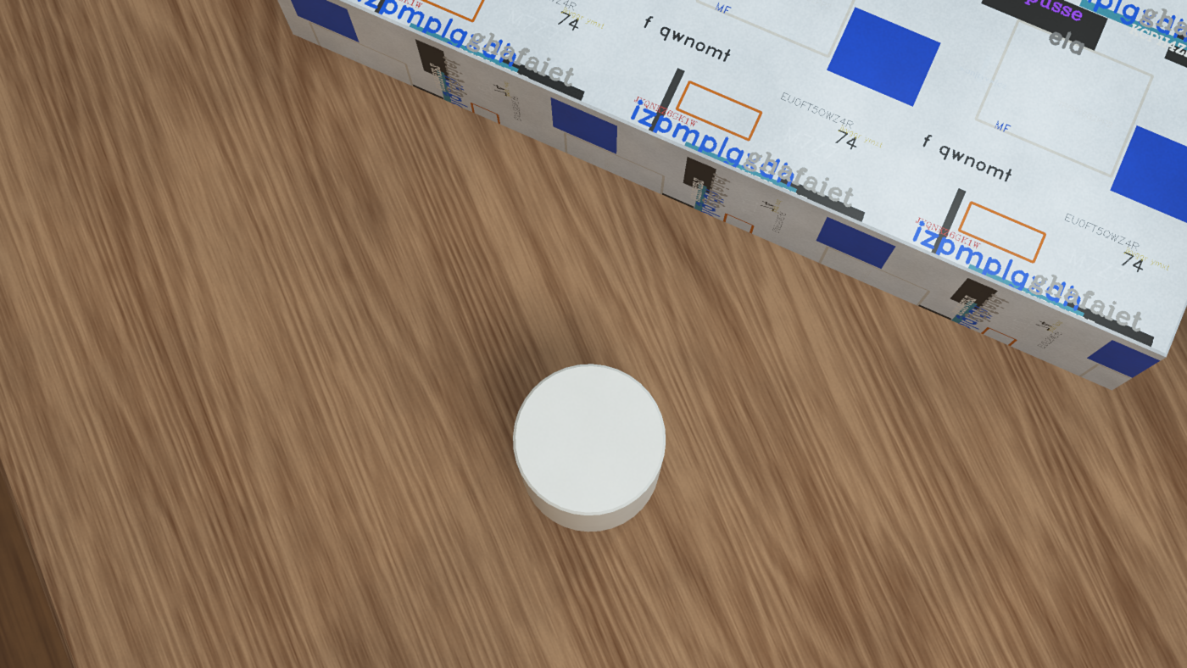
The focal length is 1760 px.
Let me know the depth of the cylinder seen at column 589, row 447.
513 mm
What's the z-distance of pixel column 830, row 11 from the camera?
534 mm
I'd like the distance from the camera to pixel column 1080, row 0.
535 mm
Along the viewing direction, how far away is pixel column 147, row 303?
575 mm
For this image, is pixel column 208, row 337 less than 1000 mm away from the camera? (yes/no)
yes
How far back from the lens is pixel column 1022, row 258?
518 mm
